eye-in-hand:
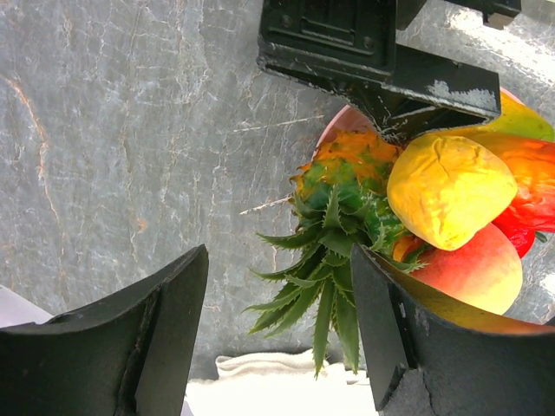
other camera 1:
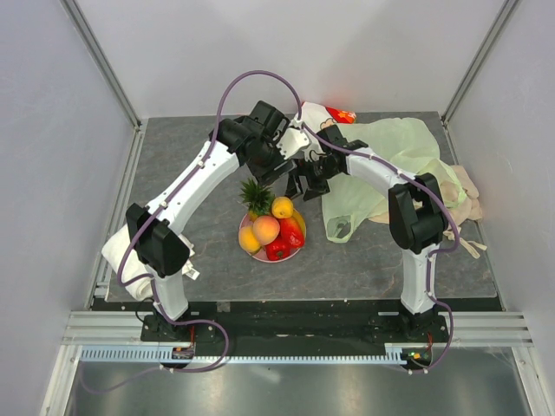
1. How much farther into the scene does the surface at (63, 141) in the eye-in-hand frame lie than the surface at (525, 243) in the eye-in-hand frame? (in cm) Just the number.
15.6
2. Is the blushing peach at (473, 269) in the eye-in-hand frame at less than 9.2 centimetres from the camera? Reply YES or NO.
NO
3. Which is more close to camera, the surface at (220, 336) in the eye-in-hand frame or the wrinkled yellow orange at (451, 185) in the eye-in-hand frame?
wrinkled yellow orange at (451, 185) in the eye-in-hand frame
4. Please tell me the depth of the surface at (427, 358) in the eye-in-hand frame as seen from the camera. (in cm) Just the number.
7.0
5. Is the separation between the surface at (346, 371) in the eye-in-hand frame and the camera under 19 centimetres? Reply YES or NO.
NO
